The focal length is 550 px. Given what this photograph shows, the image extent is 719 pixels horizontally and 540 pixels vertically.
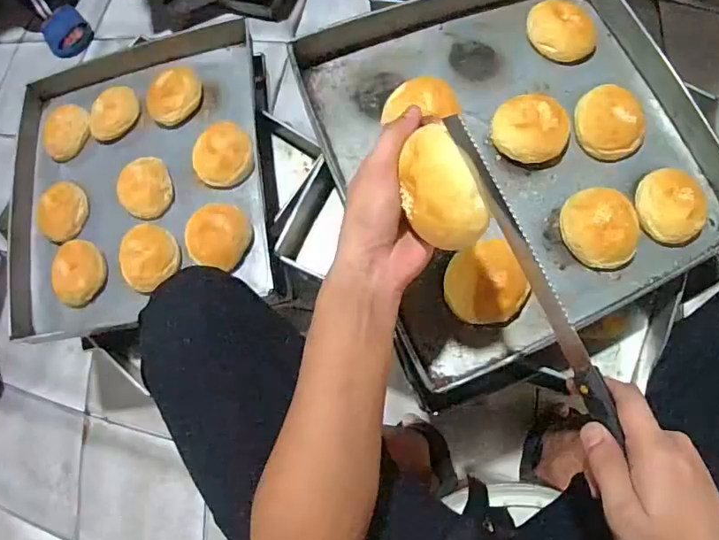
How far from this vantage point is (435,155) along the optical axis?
0.371 m

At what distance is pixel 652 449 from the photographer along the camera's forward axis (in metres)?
0.278

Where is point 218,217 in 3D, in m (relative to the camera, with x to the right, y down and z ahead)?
(-0.195, -0.068, 0.740)

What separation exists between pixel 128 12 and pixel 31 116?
61.3 centimetres

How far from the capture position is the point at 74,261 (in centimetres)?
73.6

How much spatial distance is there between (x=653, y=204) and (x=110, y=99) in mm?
802

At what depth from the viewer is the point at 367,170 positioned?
1.304ft

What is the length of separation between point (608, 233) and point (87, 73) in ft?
2.668

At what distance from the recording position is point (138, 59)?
80.1cm

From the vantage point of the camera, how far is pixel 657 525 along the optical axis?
0.261m

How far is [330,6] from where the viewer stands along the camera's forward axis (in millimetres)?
1173

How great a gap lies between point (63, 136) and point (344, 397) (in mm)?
701

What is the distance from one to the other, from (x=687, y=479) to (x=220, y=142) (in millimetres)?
696

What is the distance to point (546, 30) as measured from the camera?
0.619m

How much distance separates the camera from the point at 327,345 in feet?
1.324

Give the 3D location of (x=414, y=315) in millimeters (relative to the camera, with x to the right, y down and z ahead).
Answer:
(59, 50, 596)

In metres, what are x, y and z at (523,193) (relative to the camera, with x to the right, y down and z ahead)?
(0.190, -0.088, 0.616)
